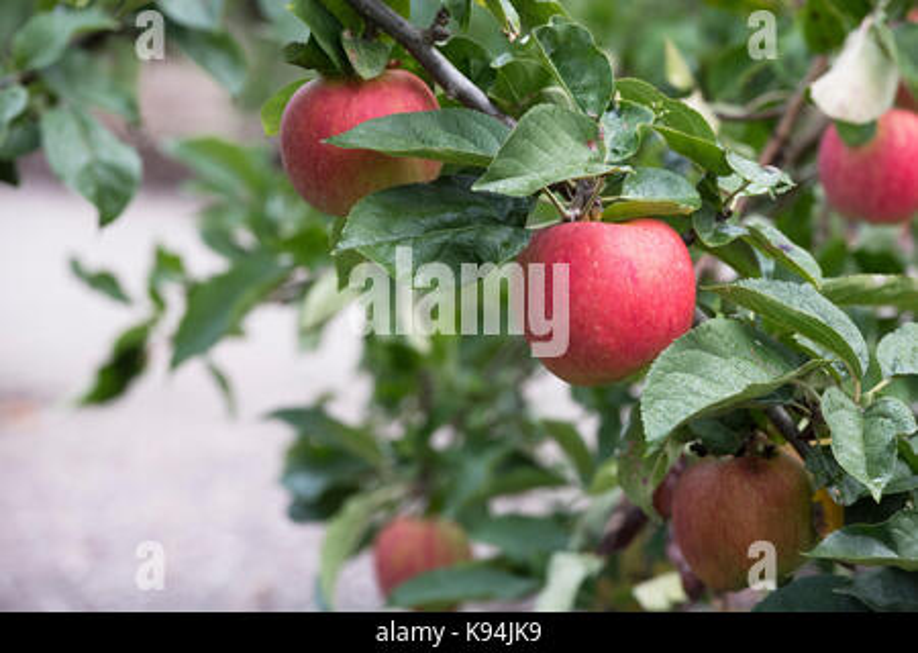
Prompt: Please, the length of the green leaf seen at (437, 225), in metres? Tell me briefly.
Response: Probably 0.074 meters.

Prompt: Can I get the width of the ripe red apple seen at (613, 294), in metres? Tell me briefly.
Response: Just about 0.074 meters.

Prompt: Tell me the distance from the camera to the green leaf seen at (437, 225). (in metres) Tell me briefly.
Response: 0.677 meters or so.

